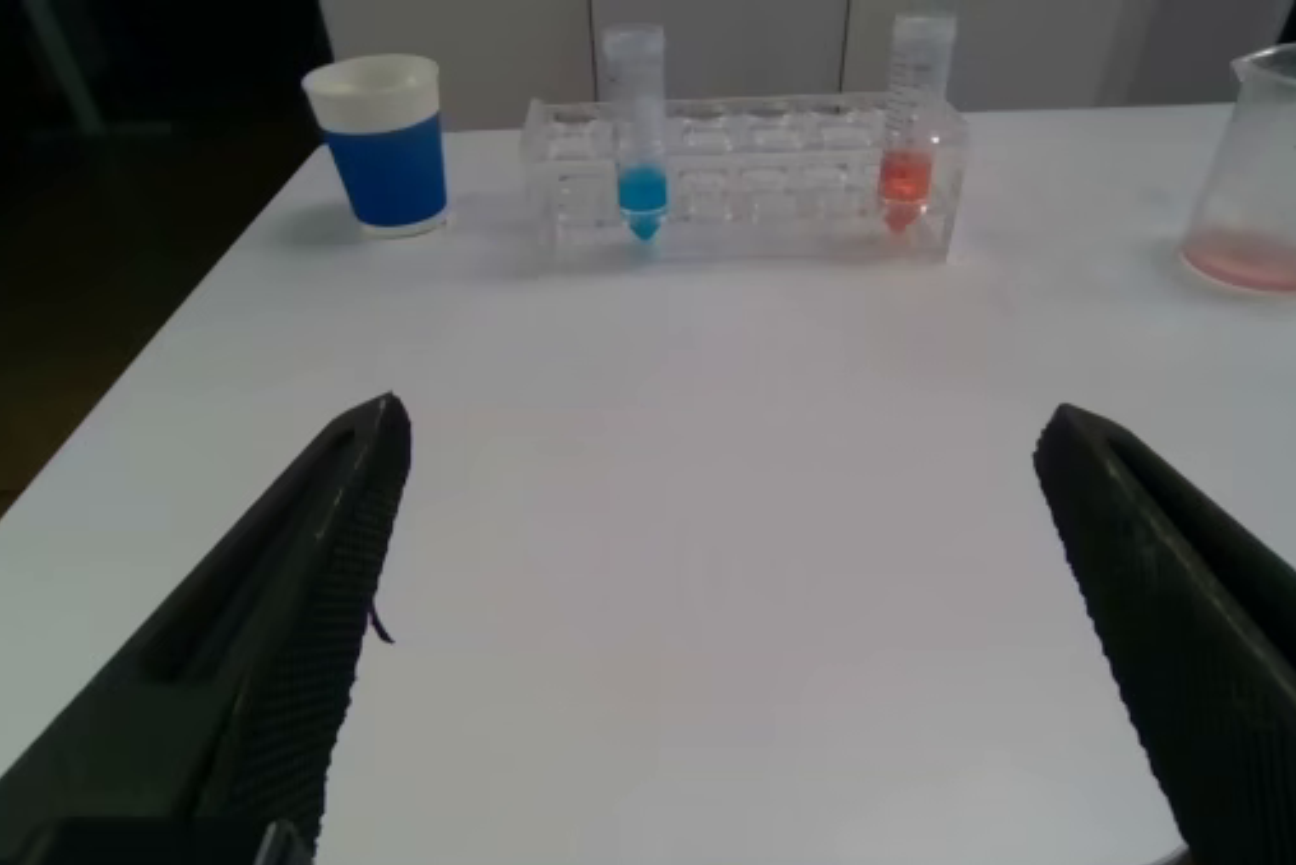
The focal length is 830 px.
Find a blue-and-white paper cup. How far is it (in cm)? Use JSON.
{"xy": [373, 93], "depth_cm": 45.3}
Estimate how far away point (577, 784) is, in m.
0.241
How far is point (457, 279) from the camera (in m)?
0.475
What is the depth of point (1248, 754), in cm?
7.5
